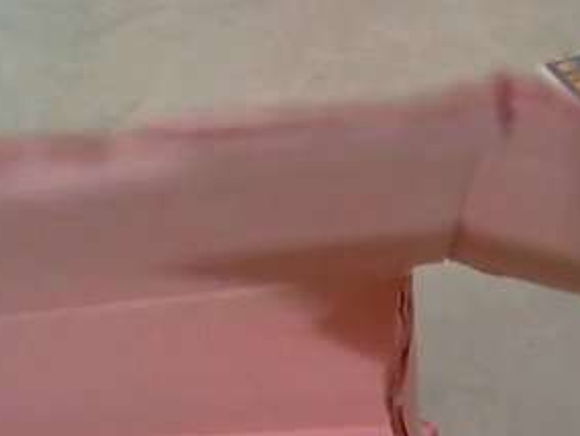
Q: How far from the camera would you say the surface at x=465, y=60 is? Tell me briefly.
A: 33.2 centimeters.
Q: the depth at the surface at x=465, y=349? Answer in a sentence.
A: The surface at x=465, y=349 sits about 22.4 centimeters away.
Q: Determine whether the surface at x=515, y=343 or the surface at x=62, y=82 is closer to the camera. Answer in a sentence.
A: The closer one is the surface at x=515, y=343.
Q: Checking: how far is the surface at x=465, y=60 from the surface at x=58, y=17? Tell me briefly.
A: About 20.0 centimeters, straight-line.
Q: If I'm looking through this camera, how far away is the surface at x=450, y=64? Answer in a sentence.
A: I'd estimate 33.1 centimeters.
